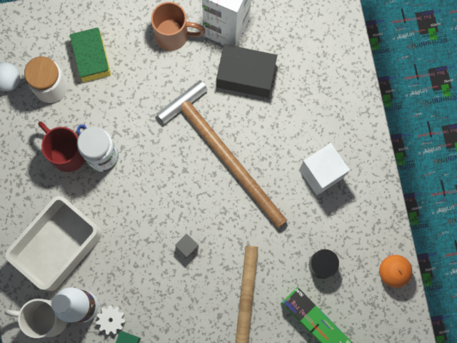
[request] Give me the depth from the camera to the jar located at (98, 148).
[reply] approx. 1.52 meters
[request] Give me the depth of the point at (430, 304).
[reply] approx. 2.26 meters
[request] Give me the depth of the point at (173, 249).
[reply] approx. 1.62 meters
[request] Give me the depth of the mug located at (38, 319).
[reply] approx. 1.59 meters
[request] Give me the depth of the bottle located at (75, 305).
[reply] approx. 1.42 meters
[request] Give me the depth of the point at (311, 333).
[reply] approx. 1.57 meters
